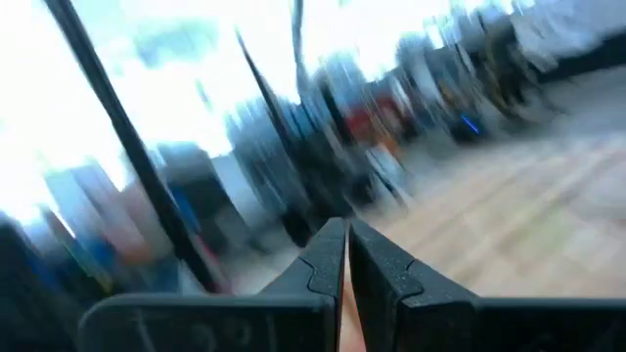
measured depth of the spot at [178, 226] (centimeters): 77.5
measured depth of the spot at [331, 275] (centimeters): 6.7
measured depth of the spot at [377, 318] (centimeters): 7.0
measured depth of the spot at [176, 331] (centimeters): 3.6
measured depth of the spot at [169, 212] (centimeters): 76.8
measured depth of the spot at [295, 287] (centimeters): 6.2
